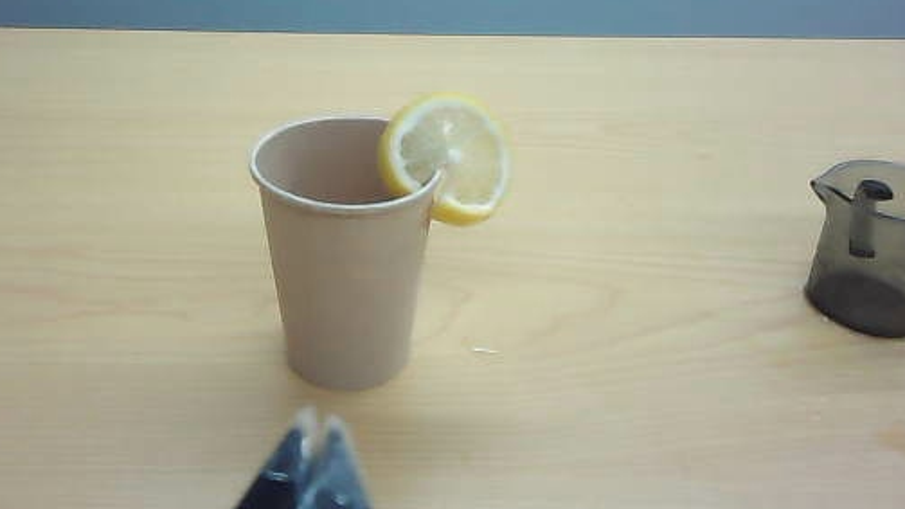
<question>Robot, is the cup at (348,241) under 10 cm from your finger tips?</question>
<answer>no</answer>
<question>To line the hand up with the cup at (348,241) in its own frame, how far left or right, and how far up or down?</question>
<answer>left by 0.7 cm; down by 9.4 cm</answer>
